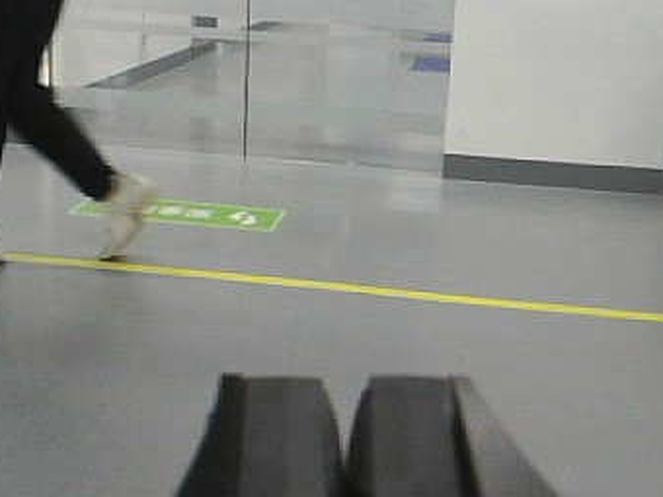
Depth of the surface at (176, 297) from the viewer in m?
approximately 2.65 m
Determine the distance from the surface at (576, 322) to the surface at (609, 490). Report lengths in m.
approximately 0.82 m
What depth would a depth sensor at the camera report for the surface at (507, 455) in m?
approximately 0.11 m
